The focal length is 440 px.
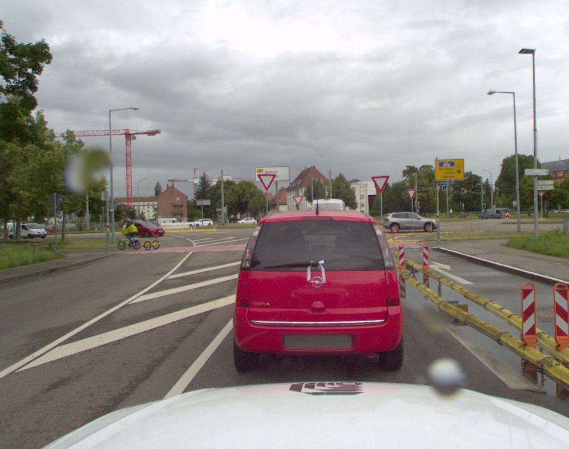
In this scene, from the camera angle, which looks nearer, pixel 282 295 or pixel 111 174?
pixel 282 295

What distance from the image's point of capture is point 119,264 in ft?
59.2

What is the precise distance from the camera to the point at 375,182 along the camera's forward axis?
19028 millimetres

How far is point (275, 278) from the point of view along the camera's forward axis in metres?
4.12

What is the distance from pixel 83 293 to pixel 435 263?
10.2 meters

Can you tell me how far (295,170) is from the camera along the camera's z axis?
2352 centimetres

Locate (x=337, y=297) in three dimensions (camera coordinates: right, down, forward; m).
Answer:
(0.50, 0.65, 4.01)

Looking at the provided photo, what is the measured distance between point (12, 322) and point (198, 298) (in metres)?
2.98

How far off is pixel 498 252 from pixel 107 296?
42.5ft

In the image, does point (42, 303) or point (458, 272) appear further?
point (458, 272)

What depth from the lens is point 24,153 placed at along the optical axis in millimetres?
41044

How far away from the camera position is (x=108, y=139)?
32.6m

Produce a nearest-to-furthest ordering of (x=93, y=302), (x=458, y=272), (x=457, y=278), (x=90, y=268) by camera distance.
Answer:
(x=93, y=302), (x=457, y=278), (x=458, y=272), (x=90, y=268)

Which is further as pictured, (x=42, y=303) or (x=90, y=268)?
(x=90, y=268)

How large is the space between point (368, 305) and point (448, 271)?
8586mm

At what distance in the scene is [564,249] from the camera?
13.3 m

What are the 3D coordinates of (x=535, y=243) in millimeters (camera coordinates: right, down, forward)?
(9193, 681, 15423)

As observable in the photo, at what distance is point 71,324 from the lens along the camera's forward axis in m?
7.24

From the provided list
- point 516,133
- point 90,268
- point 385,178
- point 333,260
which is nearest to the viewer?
point 333,260

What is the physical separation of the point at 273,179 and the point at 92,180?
21.4 m

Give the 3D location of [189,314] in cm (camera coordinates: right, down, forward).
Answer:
(-149, 143, 735)

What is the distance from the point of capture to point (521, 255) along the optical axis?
14092 mm

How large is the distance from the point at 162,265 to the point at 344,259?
527 inches
